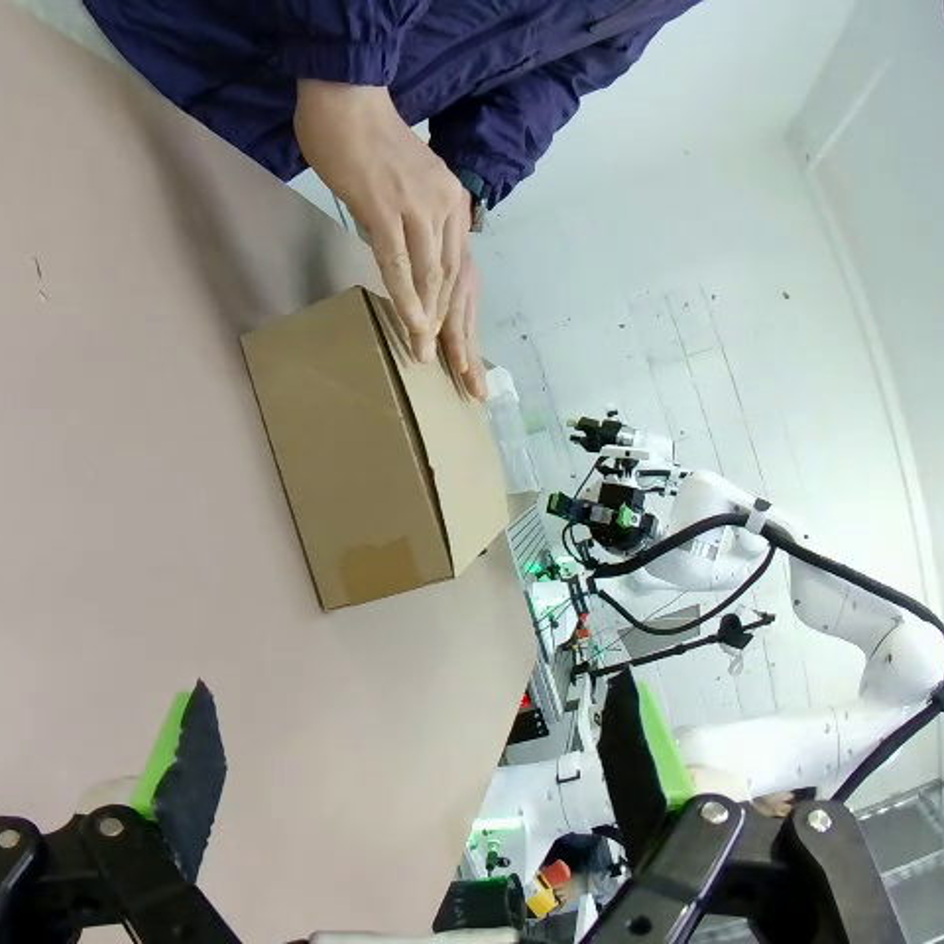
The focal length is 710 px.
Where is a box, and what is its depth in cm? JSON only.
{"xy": [386, 453], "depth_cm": 39.8}
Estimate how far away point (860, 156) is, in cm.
228.2
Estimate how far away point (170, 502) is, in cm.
32.2
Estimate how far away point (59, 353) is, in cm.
27.8
